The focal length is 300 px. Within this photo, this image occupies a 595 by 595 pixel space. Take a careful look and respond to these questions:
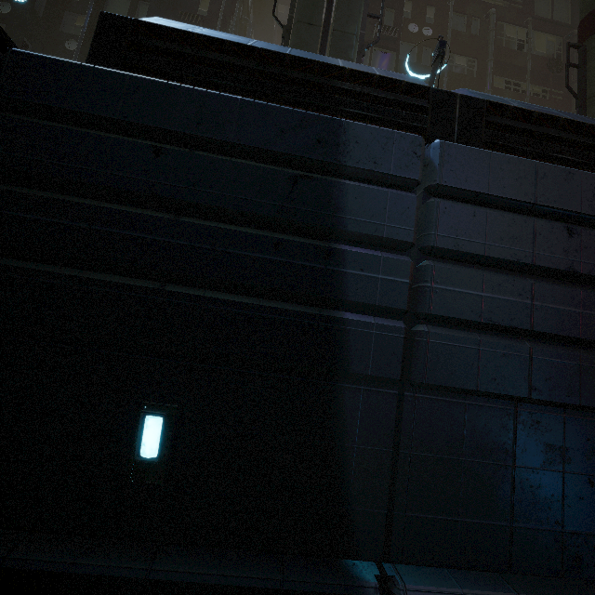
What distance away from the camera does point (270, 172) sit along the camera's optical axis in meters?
4.05

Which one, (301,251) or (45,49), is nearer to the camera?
(301,251)

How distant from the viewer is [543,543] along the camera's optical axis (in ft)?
13.1

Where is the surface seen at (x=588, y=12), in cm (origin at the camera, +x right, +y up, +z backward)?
(1087, 1063, -1109)

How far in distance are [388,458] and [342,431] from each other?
0.70 meters

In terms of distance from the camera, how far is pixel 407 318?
4.33m

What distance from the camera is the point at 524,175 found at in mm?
4473

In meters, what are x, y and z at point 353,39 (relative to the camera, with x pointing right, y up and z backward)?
(1.81, 8.30, -9.57)

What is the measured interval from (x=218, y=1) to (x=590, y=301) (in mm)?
23212

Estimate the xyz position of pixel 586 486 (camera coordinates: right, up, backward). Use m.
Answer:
(4.03, -2.64, -4.16)

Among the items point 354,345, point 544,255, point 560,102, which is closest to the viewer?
point 354,345

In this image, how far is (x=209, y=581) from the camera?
334cm

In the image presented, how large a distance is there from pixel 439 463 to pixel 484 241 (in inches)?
124

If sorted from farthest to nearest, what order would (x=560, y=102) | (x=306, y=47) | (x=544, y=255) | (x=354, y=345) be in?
1. (x=560, y=102)
2. (x=306, y=47)
3. (x=544, y=255)
4. (x=354, y=345)

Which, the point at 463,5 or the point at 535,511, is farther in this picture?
the point at 463,5

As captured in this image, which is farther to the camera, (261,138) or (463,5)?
(463,5)

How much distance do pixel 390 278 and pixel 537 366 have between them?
7.78 ft

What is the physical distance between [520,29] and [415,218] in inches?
1003

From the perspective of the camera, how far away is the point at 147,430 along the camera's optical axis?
11.6 feet

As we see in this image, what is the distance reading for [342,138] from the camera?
13.9 ft

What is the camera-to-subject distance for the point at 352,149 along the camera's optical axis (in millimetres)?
4230

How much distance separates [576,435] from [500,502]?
150 centimetres

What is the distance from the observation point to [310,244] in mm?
3979
